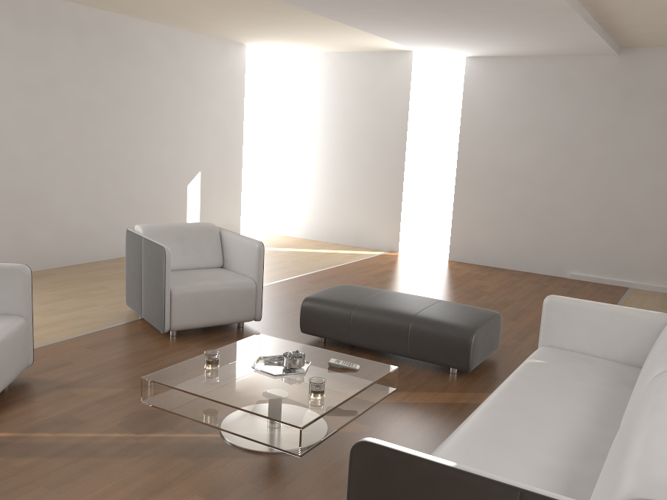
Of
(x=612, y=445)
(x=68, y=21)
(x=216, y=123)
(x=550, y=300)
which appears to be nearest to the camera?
(x=612, y=445)

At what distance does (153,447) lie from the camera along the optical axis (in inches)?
119

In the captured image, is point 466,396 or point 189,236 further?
point 189,236

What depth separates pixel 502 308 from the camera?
5.94 meters

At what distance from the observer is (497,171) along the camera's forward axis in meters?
7.85

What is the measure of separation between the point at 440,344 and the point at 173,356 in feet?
5.61

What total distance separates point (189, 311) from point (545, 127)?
488cm

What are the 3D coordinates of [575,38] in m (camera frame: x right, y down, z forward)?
(2.29, -2.01, 6.15)

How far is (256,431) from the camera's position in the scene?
9.27 feet

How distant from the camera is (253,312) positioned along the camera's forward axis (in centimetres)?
488

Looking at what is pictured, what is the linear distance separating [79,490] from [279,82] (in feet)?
24.5

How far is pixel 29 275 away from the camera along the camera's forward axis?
3664 millimetres

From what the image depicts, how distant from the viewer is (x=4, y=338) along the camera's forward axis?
337cm

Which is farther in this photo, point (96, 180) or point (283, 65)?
point (283, 65)

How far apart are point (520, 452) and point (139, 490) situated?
1.51 metres

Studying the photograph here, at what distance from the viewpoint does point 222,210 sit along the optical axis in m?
8.71

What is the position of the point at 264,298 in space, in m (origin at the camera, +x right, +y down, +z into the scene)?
(-0.62, 0.43, 5.85)

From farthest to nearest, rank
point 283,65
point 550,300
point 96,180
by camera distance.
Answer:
1. point 283,65
2. point 96,180
3. point 550,300

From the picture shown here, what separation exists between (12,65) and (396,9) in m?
3.47

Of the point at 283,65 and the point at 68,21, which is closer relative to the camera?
the point at 68,21

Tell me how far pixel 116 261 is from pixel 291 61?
3.88 meters

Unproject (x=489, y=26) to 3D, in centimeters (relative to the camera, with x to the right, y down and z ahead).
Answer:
(139, -199, 580)

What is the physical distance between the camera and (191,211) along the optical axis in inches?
323
